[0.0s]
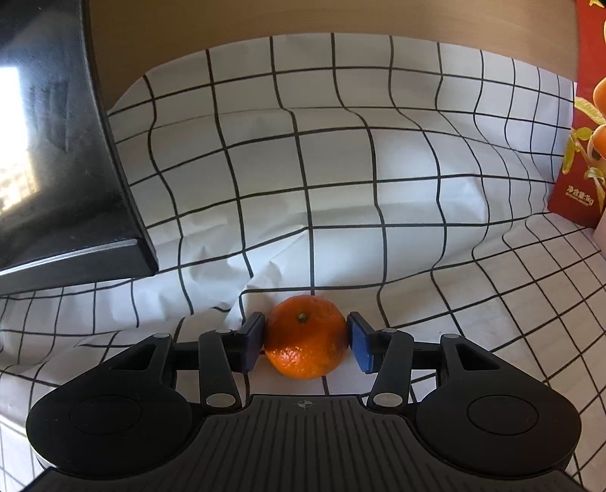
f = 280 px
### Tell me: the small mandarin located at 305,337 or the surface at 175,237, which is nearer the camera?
the small mandarin located at 305,337

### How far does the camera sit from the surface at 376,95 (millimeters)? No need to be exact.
approximately 201mm

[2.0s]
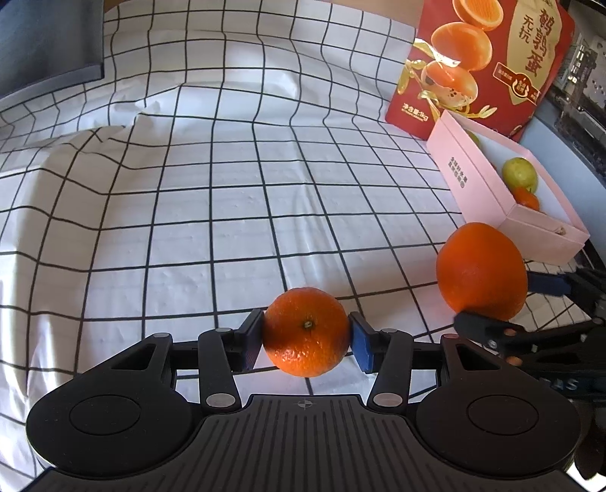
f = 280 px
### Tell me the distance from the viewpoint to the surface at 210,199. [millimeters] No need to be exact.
approximately 223mm

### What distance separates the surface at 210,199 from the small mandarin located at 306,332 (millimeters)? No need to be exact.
approximately 148mm

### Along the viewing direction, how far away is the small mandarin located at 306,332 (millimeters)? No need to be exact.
approximately 124mm

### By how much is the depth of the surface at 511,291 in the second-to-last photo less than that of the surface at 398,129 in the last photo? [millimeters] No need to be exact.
209mm

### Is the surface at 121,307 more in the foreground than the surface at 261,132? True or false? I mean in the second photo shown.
true

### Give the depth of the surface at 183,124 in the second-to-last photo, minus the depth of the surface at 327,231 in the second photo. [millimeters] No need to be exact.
-61mm

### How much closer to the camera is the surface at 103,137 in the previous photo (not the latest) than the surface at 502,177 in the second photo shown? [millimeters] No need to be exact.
284mm

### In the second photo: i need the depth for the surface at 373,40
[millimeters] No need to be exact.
approximately 321mm

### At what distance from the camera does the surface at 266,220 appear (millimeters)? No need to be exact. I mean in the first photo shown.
approximately 185mm

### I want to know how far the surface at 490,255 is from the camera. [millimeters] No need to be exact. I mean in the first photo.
approximately 204mm

